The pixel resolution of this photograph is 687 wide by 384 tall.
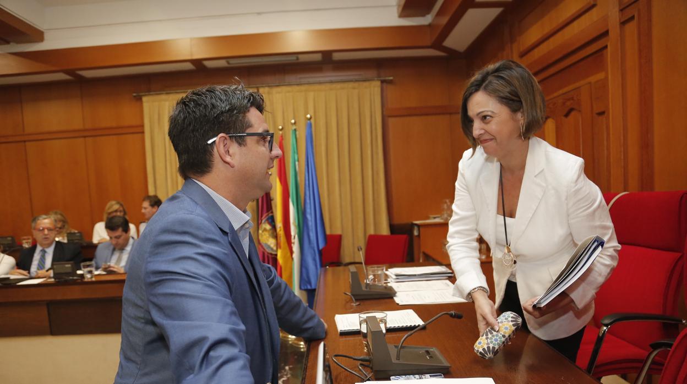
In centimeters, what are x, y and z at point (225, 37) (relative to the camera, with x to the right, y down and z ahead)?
(-139, -184, 534)

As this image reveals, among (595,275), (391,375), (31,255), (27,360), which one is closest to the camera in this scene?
(391,375)

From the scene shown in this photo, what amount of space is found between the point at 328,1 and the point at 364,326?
489cm

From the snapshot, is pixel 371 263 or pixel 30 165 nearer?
pixel 371 263

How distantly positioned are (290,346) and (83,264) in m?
1.80

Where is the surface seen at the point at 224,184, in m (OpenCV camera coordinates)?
(-0.32, -0.02, 1.22)

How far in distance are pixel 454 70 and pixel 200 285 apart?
19.0 feet

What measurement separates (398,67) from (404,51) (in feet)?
1.33

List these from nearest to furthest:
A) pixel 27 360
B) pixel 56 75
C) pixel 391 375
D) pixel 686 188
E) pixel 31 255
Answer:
pixel 391 375 < pixel 686 188 < pixel 27 360 < pixel 31 255 < pixel 56 75

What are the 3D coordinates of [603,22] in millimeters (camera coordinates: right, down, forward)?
(1769, -1151, 3066)

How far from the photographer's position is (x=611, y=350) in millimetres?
2004

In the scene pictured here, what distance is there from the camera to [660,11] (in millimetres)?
2551

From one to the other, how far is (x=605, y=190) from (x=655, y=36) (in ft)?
3.70

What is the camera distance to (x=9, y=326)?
11.4 ft

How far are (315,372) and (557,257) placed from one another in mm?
901

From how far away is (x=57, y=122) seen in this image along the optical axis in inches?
253

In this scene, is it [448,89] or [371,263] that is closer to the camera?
[371,263]

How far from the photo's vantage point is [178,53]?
17.6 feet

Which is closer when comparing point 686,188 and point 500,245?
point 500,245

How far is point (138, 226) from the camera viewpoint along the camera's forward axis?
6266 millimetres

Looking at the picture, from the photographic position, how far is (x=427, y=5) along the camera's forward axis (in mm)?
5004

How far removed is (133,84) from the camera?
6262 mm

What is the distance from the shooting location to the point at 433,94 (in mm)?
6105
